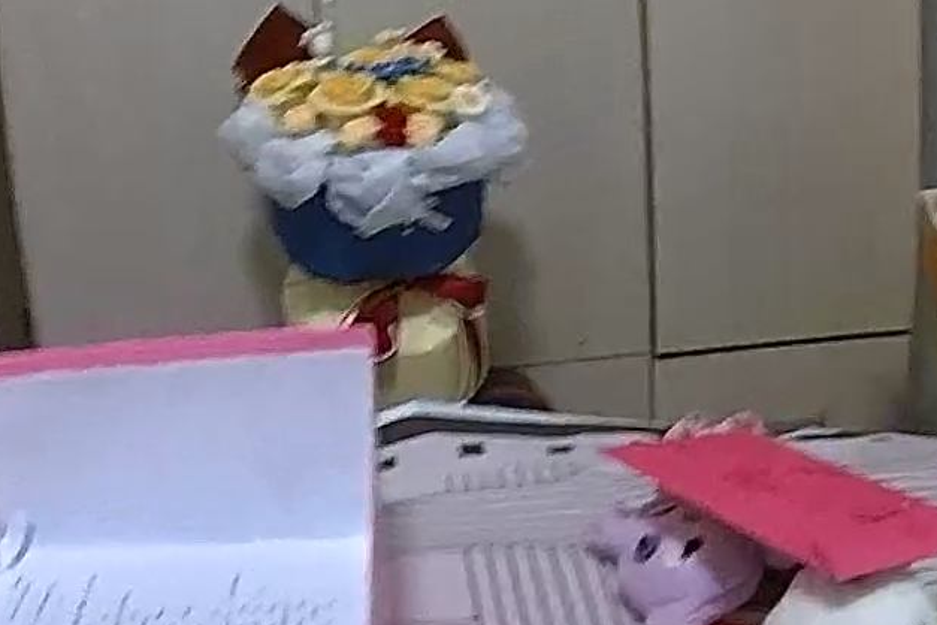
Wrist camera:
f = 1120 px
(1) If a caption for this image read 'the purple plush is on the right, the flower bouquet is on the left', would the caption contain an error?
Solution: no
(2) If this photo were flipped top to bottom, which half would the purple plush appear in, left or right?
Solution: right
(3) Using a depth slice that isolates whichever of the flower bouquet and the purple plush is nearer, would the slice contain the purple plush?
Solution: yes
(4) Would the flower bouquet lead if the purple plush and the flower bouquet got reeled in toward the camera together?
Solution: no
